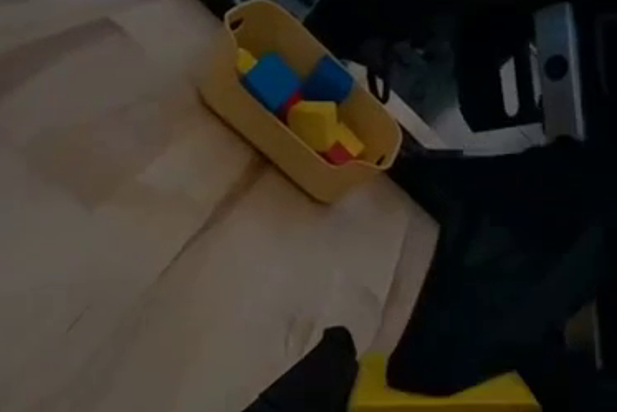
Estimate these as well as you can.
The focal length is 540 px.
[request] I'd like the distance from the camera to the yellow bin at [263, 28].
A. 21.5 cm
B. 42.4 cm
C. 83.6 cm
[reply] B
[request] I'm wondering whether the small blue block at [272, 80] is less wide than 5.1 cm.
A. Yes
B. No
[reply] A
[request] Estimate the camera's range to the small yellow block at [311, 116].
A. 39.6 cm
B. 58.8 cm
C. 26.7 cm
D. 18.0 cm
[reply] A
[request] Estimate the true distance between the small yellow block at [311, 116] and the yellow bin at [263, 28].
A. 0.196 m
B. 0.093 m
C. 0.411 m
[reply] B
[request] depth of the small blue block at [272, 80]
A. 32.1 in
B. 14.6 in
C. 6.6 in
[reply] B
